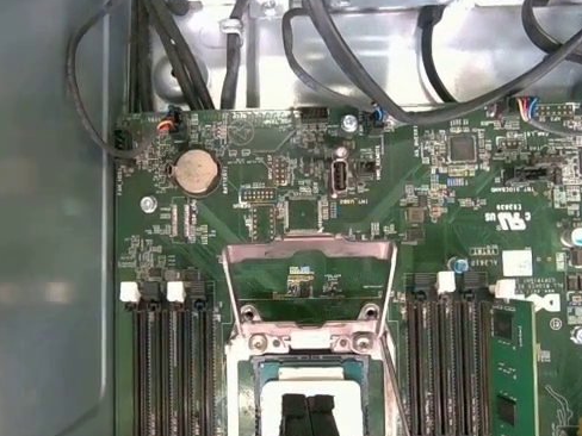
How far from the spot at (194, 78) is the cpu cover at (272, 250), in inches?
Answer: 3.8 inches.
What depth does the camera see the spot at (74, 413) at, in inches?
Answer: 7.2 inches.
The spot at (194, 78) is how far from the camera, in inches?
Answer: 9.3 inches.
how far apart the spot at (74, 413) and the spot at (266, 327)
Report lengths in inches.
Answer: 3.3 inches.
